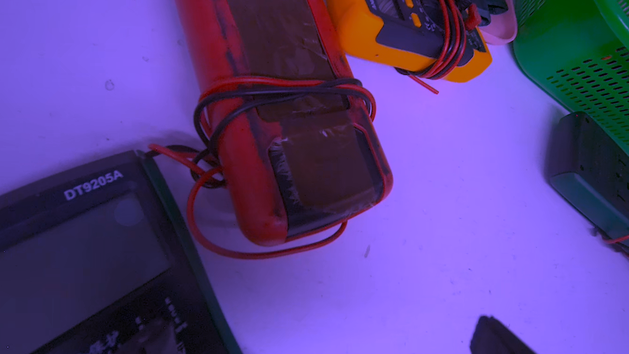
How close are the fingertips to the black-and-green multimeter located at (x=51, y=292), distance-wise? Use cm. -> 9.9
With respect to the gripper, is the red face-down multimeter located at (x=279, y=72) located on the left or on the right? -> left
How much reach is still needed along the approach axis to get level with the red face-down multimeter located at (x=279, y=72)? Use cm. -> 9.8
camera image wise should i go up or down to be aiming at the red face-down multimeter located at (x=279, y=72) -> up
